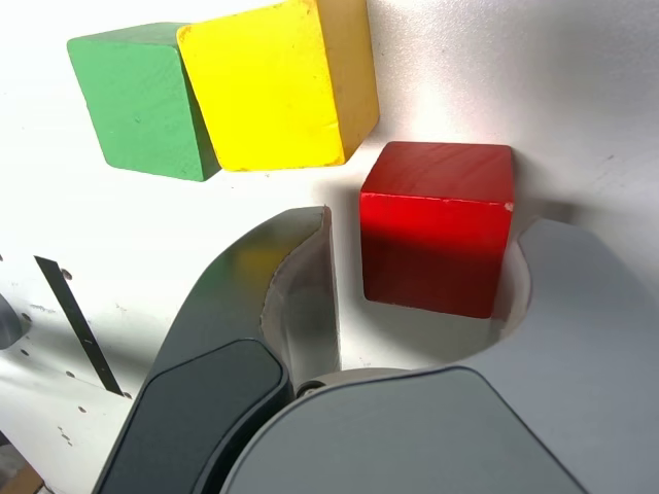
Teleop here, how wide is the red cube at (436, 201) so I can set the jaws? Round it.
4 cm

How far from the camera would you say the yellow cube at (282, 74) is? Round it.
10 cm

